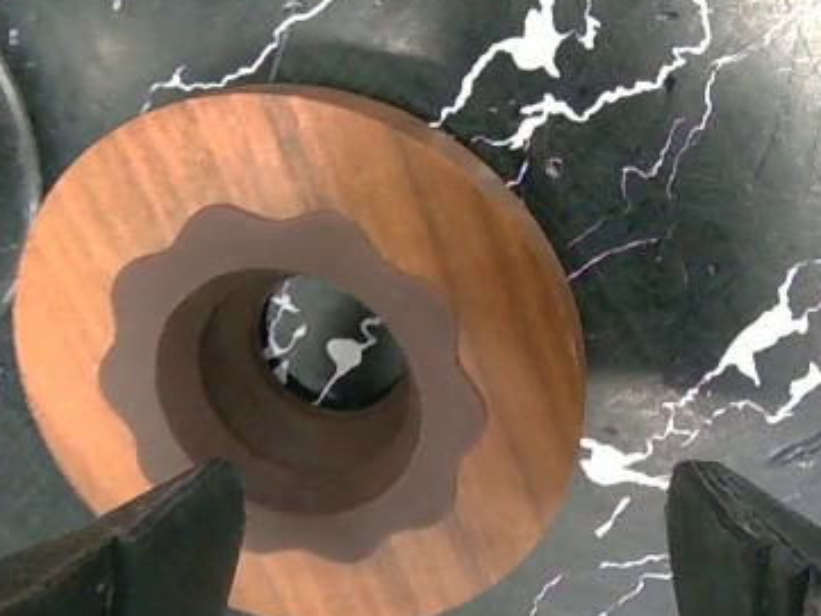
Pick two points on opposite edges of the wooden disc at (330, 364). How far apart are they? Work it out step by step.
Actual size ≈ 9.7 cm
Edges: (64, 178), (552, 519)
Size in the image = √((552 - 64)² + (519 - 178)²) = 595 px
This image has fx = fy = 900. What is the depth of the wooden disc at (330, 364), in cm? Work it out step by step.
Distance = focal length × actual size / size in the image = 900 × 9.7 / 595 = 14.7 cm
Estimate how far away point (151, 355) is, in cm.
15.2
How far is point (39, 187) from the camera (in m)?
0.170
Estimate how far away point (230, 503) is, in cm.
14.1
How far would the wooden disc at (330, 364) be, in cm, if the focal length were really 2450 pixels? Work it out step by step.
Distance = focal length × actual size / size in the image = 2450 × 9.7 / 595 = 39.9 cm
